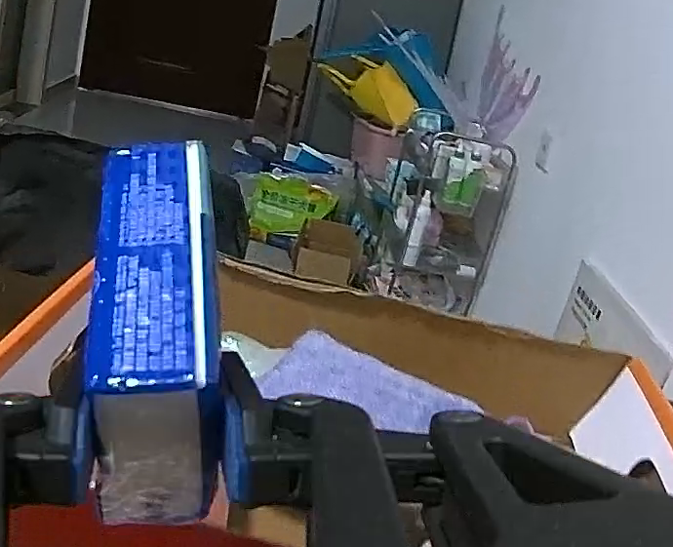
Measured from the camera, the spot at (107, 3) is 14 ft away.
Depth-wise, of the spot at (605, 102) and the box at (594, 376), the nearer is the box at (594, 376).
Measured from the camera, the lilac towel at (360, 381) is 1 ft away.
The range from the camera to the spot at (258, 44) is 15 ft.
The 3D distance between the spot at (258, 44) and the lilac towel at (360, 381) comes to 15 ft.
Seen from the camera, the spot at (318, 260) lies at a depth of 7 ft.
